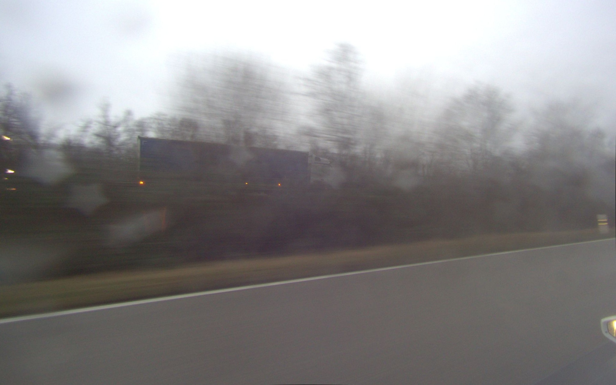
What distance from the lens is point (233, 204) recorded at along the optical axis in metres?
9.30

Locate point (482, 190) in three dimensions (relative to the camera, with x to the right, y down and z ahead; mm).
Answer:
(9000, -222, 16492)

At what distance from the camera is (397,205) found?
1235 cm

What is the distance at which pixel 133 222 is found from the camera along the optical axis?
24.7 ft

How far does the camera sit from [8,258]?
664 cm

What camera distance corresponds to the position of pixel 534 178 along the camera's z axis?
1927 cm

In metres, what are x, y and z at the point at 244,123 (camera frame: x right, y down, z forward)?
(-2.42, -2.51, 11.59)

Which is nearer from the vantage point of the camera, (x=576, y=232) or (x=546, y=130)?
(x=576, y=232)

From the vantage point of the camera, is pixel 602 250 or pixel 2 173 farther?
pixel 602 250

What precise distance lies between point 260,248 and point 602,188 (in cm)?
2824

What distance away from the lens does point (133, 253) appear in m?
7.89

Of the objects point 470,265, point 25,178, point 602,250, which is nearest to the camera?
point 470,265

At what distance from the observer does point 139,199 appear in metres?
9.70

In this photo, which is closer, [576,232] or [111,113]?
[576,232]

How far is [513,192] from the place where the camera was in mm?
17805

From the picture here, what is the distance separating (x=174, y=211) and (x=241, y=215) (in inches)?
70.9

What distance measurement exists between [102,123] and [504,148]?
1019 inches

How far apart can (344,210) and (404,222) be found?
4.62 metres

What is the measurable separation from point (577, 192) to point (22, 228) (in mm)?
29385

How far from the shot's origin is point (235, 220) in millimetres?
9401

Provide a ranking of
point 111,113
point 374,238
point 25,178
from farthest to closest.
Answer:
point 111,113 → point 374,238 → point 25,178

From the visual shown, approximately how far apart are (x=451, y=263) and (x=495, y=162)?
593 inches

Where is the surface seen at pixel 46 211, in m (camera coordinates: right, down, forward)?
(-6.74, 0.41, 8.06)
